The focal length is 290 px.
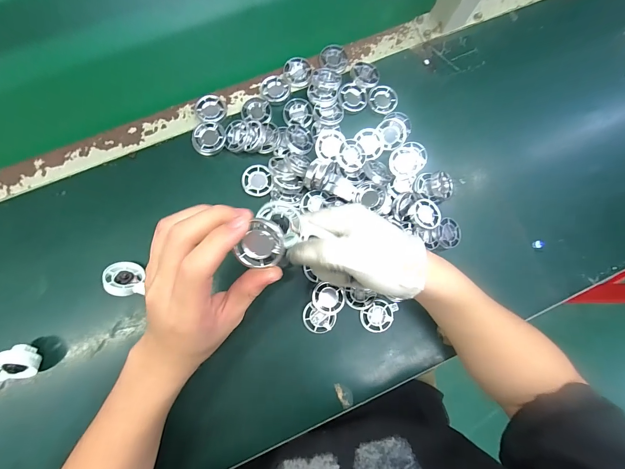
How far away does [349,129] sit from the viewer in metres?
0.39

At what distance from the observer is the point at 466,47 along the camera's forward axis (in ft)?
1.37

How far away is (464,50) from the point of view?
1.365 ft

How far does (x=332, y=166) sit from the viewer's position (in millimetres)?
369

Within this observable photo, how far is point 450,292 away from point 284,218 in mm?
157

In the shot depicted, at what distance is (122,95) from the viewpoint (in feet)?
1.36

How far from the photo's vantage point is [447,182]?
0.38m

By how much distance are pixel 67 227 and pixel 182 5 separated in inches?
14.11

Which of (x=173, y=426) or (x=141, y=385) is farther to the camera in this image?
(x=173, y=426)

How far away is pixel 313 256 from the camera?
0.753 feet

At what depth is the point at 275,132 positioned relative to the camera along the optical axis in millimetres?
367

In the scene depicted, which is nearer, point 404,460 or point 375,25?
point 404,460

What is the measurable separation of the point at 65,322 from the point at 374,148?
17.04 inches

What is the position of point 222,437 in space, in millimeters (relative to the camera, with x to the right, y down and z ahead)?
(-106, 239, 343)

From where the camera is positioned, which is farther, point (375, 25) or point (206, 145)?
point (375, 25)

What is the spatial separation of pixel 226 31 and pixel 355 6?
20.2 centimetres

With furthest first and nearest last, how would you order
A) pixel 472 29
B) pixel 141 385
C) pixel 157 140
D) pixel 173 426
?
pixel 472 29 → pixel 157 140 → pixel 173 426 → pixel 141 385

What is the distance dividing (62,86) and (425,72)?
0.51 meters

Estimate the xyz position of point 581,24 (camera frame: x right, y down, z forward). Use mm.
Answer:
(412, -322, 445)

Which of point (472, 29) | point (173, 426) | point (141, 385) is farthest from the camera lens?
point (472, 29)

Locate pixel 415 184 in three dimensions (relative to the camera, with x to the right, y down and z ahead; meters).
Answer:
(0.132, -0.064, 0.373)

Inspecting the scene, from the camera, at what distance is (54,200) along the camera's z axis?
0.36 metres

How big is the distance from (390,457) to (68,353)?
409mm
